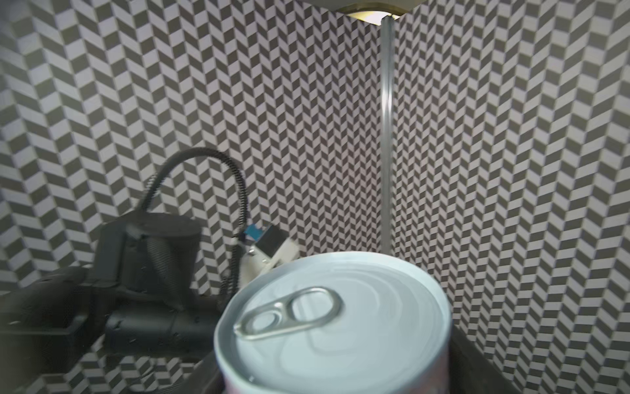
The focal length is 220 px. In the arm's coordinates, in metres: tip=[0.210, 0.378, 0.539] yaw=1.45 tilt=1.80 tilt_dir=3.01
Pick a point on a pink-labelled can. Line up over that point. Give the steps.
Pink-labelled can: pixel (340, 323)
Spot straight below the gripper: (335, 333)
Offset right in the picture: about 0.002 m
Offset up in the picture: about -0.003 m
Picture right, in the arm's axes = (cos(yaw), sin(yaw)) = (cos(1.45), sin(1.45)) = (0.121, 0.993)
Picture up, in the arm's axes = (-sin(yaw), cos(yaw)) = (-0.993, 0.121)
Move = offset right * picture right + offset up * picture up = 0.002 * (0.121, 0.993) + (-0.003) * (-0.993, 0.121) = (0.003, 0.002) m
Target = tip + move = (0.210, 0.378) + (0.003, 0.002) = (0.213, 0.380) m
Length of the move = sqrt(0.003^2 + 0.002^2) = 0.004 m
Lined up already (within 0.02 m)? 0.004 < 0.02, so yes
